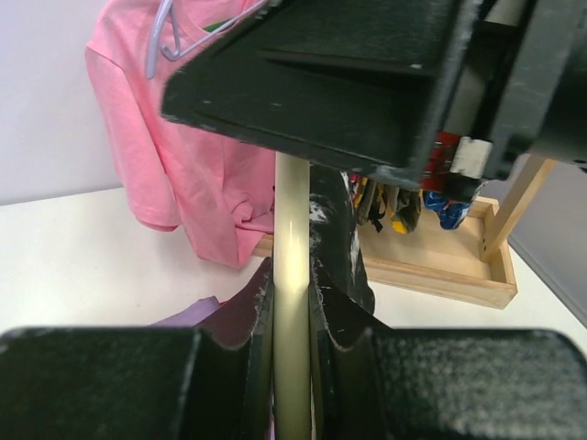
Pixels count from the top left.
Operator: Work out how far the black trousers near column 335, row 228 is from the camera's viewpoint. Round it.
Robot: 17 cm
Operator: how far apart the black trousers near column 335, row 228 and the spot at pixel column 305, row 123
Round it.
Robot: 9 cm
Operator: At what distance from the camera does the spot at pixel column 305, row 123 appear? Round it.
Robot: 9 cm
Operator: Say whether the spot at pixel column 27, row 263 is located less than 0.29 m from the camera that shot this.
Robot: no
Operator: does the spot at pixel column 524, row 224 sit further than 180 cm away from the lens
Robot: no
